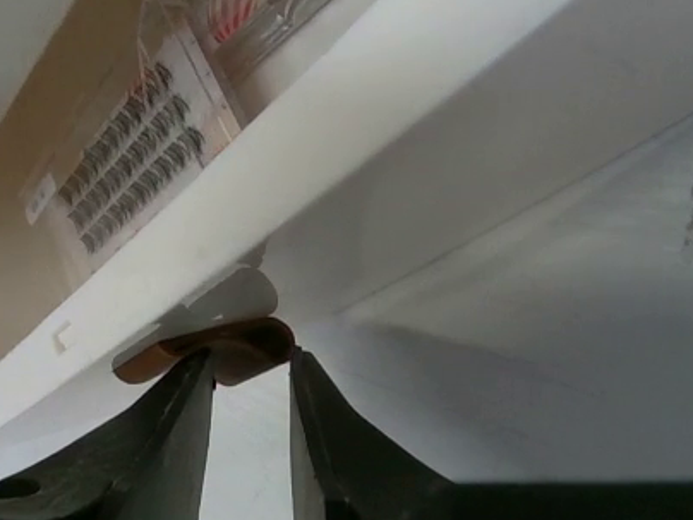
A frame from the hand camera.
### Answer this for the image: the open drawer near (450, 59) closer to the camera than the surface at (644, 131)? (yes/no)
yes

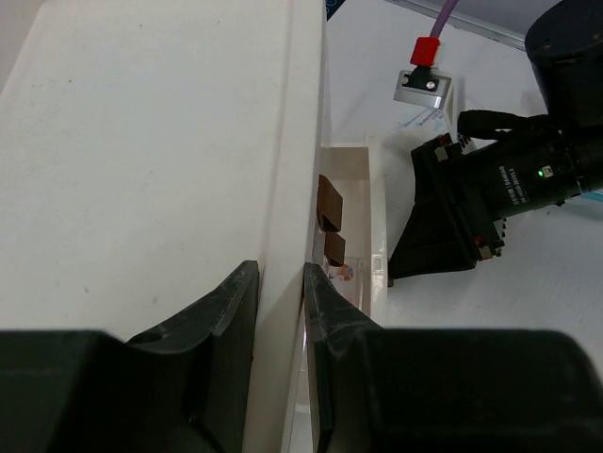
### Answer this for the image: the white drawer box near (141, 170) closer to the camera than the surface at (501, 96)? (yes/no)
yes

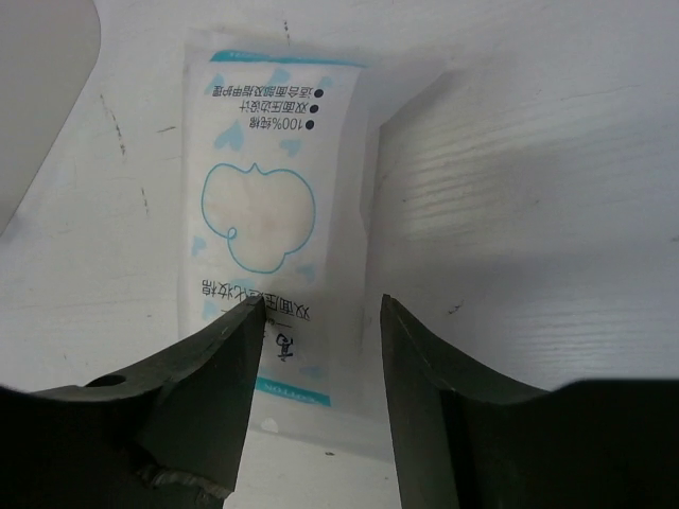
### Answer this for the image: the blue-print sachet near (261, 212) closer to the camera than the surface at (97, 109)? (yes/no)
yes

